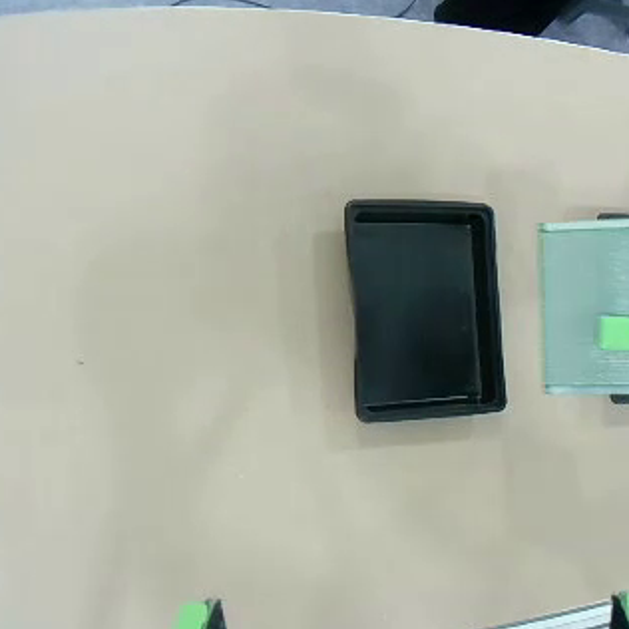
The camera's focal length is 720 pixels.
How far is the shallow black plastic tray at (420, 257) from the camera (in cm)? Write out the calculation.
Physical size ~ 13.1 cm
Edges: (354, 312), (499, 303)
Apparent size = sqrt((499 - 354)**2 + (312 - 303)**2) = 145 px
Depth = focal length * physical size / apparent size = 720 * 13.1 / 145 = 65.0 cm
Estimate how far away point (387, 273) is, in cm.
63.4
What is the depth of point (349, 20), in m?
0.62
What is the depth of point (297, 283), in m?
0.61
